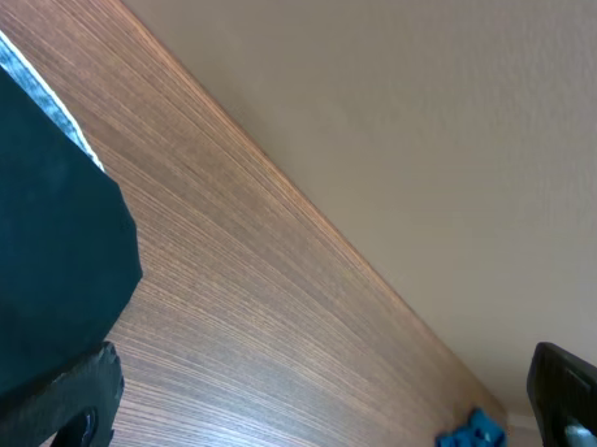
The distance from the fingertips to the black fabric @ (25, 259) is sixteen centimetres.
